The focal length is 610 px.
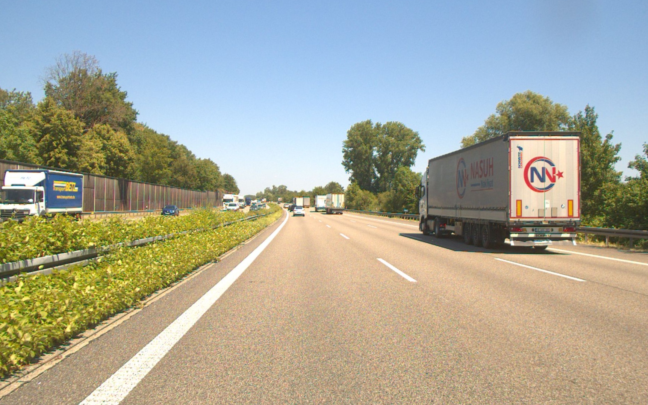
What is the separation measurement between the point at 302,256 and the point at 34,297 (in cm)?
1271

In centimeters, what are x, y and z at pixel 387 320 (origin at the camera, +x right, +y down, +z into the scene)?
(88, 155, 841)

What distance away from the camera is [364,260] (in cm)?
1796

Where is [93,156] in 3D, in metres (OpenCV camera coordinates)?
(-26.36, -5.02, 69.24)

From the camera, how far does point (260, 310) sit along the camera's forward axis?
9050 millimetres

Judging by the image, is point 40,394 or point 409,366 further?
point 409,366

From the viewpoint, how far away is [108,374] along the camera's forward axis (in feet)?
18.0

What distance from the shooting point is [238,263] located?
54.9ft

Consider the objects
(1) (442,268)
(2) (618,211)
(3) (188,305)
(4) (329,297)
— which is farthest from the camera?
(2) (618,211)

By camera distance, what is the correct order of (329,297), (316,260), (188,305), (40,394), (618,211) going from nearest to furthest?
(40,394) < (188,305) < (329,297) < (316,260) < (618,211)

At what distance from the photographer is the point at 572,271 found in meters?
15.2

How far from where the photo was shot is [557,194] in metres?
20.1

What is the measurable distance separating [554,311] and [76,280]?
7.25m

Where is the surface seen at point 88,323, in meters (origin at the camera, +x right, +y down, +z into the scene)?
(-2.87, 1.41, 7.39)

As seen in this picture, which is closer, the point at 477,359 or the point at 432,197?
the point at 477,359

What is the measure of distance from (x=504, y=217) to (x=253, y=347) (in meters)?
16.6

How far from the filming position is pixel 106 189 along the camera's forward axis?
76.4 metres

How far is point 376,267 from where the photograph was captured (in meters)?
16.0

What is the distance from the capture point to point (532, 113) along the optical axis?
73632 mm

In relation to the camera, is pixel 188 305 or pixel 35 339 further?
pixel 188 305

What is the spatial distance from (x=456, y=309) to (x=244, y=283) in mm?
4732

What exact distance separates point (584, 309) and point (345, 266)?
7.72 m

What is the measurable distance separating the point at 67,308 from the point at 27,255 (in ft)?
7.52
